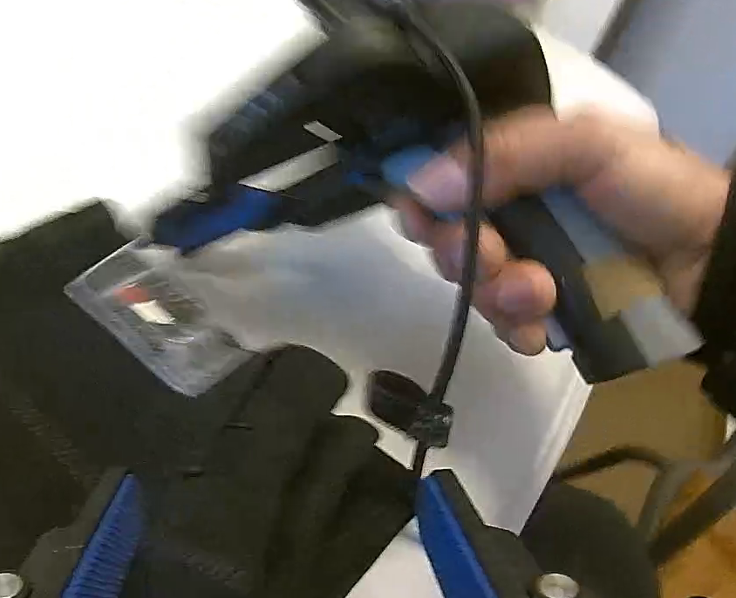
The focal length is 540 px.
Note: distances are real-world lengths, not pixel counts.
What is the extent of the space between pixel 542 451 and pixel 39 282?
0.288 metres

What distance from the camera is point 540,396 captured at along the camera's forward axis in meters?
0.321

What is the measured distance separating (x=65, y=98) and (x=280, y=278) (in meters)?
0.239

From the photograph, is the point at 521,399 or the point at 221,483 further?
the point at 521,399

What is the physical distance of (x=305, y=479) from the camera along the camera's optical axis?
0.212 m

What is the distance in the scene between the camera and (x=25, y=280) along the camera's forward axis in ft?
0.756

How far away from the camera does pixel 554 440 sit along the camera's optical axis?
0.993 ft

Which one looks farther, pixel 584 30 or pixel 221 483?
pixel 584 30

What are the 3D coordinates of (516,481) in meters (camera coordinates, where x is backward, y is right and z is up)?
(-0.274, 0.083, -0.096)

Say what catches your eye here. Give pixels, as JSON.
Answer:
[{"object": "clear plastic tag", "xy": [154, 320]}, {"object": "small black ring", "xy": [396, 394]}]

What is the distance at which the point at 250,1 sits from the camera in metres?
0.625

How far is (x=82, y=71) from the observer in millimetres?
387

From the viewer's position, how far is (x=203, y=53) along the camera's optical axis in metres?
0.466

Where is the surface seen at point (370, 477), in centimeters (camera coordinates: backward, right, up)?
(-23.0, 0.2, -7.8)

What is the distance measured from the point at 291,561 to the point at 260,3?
0.665 metres

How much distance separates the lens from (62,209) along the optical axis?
0.900 feet

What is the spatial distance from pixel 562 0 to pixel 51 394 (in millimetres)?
2788
